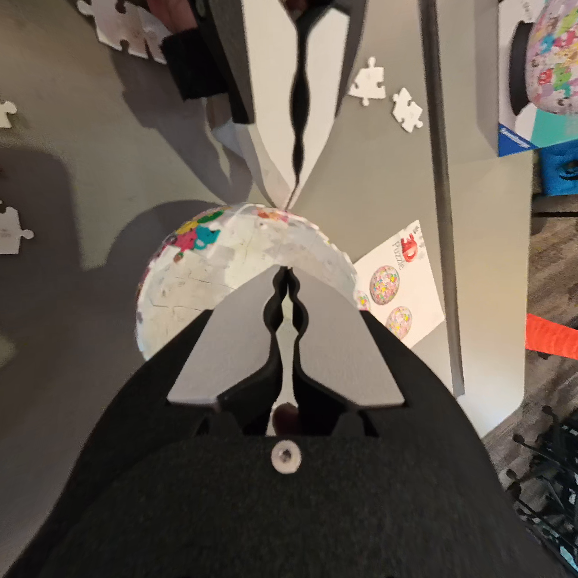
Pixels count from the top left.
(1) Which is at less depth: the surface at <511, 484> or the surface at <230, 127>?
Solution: The surface at <230, 127>
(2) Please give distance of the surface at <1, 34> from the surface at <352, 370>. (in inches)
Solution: 10 inches
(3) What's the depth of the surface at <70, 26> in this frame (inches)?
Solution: 6 inches
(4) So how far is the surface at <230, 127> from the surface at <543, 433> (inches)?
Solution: 135 inches
